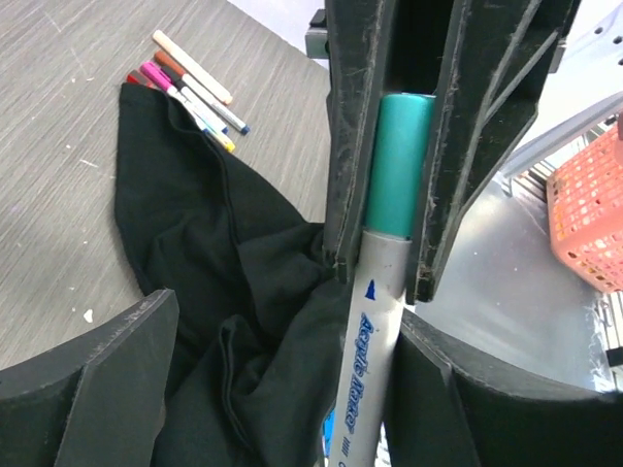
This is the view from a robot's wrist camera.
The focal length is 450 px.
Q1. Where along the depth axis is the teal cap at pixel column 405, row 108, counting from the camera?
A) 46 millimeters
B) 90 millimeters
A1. B) 90 millimeters

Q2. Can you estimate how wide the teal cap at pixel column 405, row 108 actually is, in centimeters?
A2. 1.0 centimeters

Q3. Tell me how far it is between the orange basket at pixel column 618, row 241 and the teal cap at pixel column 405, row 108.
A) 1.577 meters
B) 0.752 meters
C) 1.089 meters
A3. B) 0.752 meters

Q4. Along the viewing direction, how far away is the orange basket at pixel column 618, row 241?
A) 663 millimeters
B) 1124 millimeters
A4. A) 663 millimeters

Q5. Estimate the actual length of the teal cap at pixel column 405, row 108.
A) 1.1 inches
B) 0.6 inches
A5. A) 1.1 inches

